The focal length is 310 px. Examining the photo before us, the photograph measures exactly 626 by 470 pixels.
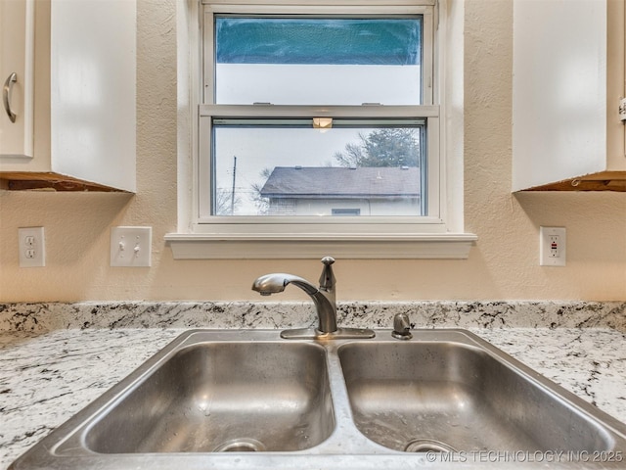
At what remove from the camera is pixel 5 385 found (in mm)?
607

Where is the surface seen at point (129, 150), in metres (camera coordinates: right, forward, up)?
(-0.54, 0.92, 0.25)

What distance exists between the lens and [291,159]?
1.11m

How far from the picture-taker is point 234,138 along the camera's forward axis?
1112 mm

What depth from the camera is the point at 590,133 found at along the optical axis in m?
0.67

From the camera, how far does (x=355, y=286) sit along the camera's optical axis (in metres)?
0.97

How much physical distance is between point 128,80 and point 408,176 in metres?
0.94

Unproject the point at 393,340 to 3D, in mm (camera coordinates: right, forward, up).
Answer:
(219, 850, -286)

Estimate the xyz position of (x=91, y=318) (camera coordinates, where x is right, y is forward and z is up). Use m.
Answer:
(-0.65, 0.92, -0.25)

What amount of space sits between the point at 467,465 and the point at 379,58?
3.91ft

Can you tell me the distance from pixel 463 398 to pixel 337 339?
35cm

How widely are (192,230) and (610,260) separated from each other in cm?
133

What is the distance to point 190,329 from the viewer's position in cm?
92

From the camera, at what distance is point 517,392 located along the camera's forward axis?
2.22ft

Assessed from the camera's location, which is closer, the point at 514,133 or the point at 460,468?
the point at 460,468

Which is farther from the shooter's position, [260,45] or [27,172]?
[260,45]

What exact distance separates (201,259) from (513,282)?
96 centimetres

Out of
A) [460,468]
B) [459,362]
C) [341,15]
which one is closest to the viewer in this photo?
[460,468]

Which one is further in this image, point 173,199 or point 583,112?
point 173,199

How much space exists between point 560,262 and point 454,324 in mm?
386

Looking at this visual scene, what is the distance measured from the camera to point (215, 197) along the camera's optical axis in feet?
3.63

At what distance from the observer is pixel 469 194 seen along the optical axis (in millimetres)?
970

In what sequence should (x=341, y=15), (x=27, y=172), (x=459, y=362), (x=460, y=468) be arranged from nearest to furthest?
(x=460, y=468) → (x=27, y=172) → (x=459, y=362) → (x=341, y=15)
